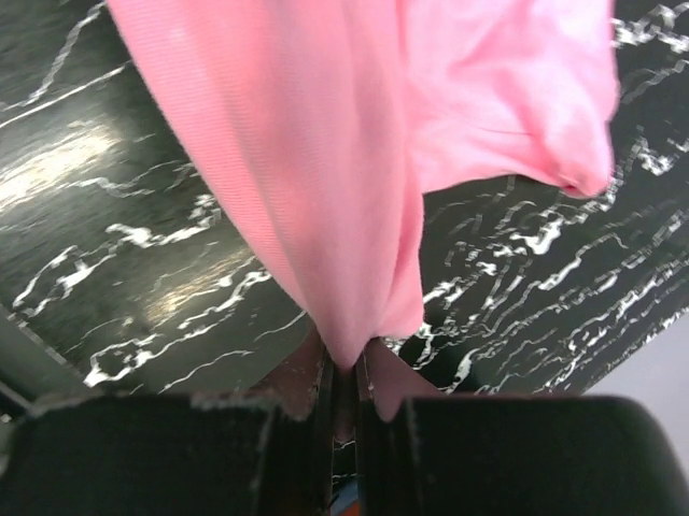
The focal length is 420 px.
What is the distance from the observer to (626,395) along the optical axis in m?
0.550

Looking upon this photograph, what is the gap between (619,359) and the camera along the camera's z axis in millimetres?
521

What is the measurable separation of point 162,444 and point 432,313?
1.095 feet

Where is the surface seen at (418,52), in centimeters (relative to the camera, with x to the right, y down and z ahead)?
(4.0, -12.3, 24.4)

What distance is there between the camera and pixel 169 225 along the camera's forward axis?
239 mm

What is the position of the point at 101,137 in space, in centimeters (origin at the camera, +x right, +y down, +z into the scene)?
(-12.3, -6.3, 20.8)

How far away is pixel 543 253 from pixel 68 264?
1.191ft

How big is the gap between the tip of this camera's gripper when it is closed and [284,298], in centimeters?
14.6

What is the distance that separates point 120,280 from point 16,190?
0.066 meters

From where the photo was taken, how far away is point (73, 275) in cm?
22.8

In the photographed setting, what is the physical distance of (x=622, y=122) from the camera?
14.07 inches

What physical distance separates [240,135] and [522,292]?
1.177 feet

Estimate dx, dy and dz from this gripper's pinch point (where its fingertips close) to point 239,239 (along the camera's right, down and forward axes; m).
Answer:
(-0.065, -0.034, 0.110)

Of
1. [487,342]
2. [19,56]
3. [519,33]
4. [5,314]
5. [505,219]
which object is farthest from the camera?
[487,342]

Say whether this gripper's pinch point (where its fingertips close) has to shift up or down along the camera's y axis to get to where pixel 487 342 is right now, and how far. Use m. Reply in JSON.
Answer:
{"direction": "down", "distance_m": 0.056}

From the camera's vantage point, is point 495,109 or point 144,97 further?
point 495,109

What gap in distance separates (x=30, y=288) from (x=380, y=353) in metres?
0.215

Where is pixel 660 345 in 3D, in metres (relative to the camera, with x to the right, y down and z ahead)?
(0.414, 0.110, 0.553)

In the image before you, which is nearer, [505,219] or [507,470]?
[507,470]

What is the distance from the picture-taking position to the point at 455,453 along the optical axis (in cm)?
3.1

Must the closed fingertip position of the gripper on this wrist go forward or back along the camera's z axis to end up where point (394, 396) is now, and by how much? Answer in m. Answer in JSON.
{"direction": "back", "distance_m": 0.075}

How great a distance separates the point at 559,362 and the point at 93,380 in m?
0.445

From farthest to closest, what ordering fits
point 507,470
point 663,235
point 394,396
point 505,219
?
point 663,235, point 505,219, point 394,396, point 507,470

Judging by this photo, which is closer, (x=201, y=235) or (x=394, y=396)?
(x=394, y=396)

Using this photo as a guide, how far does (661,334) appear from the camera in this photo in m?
0.544

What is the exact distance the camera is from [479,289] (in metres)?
0.365

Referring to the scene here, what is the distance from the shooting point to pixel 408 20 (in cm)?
23.6
